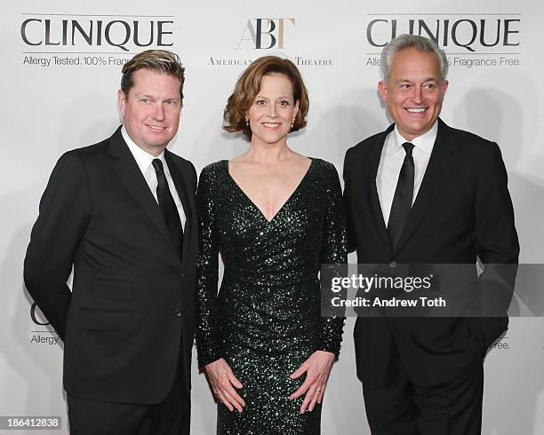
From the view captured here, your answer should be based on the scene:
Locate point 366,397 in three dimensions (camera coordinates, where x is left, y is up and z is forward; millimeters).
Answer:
(-374, -712, 2846)

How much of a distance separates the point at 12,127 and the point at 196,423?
1.66 meters

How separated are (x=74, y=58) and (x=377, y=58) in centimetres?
140

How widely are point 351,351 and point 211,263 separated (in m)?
1.10

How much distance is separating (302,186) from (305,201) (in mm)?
63

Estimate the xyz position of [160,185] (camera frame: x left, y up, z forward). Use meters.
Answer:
(0.39, 0.11, 2.51)

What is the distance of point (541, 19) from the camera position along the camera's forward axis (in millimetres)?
3318

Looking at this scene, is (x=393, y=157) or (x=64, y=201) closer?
(x=64, y=201)

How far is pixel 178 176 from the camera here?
270 cm

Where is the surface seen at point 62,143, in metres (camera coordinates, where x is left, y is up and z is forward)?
(0.97, 0.35, 3.35)

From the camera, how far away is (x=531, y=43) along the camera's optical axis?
3320 millimetres

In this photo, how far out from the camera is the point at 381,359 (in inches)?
106

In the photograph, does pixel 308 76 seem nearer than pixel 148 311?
No

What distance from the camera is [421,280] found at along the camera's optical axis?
2.73m

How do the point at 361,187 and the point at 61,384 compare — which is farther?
the point at 61,384

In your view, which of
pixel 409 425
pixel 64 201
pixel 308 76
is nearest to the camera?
pixel 64 201

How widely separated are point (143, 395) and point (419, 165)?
1308 mm

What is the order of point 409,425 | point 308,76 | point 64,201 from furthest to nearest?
point 308,76 > point 409,425 > point 64,201

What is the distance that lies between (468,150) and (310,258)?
0.71 m

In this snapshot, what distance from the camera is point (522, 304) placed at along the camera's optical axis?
11.1 feet

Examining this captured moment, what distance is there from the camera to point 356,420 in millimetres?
3477

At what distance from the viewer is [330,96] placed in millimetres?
3338

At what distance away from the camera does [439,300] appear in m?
2.77
